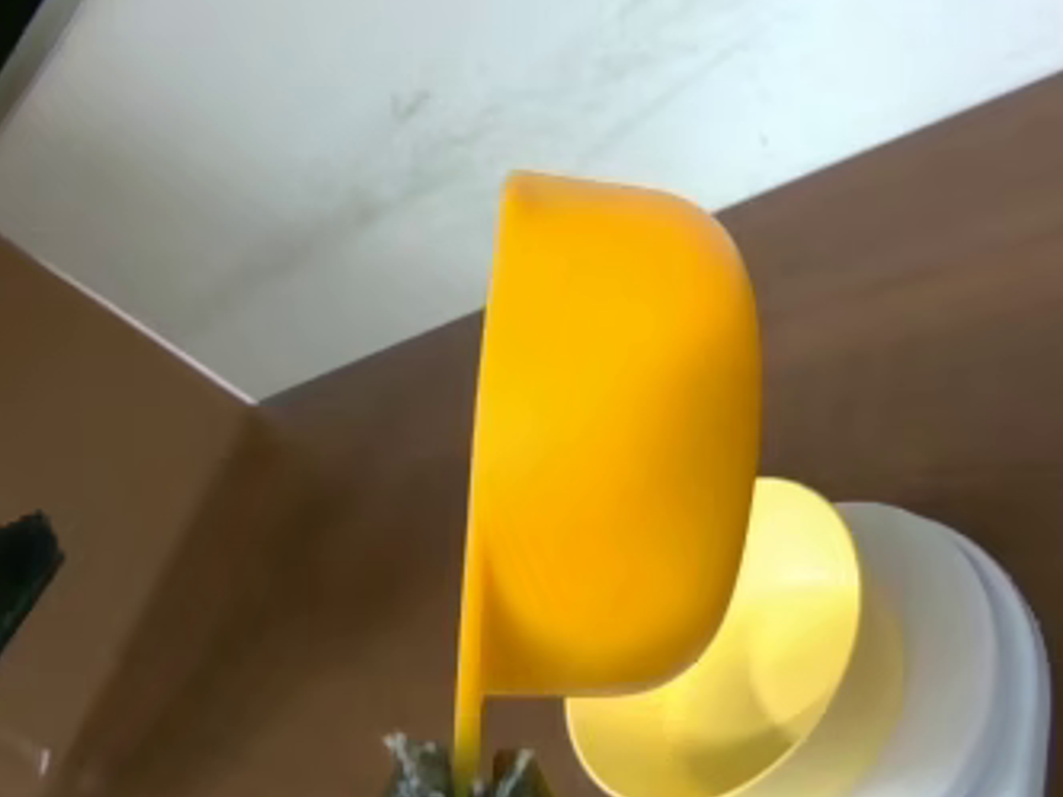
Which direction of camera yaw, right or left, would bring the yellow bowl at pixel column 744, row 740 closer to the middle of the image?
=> right
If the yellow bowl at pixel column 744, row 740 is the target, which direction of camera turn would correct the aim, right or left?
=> right
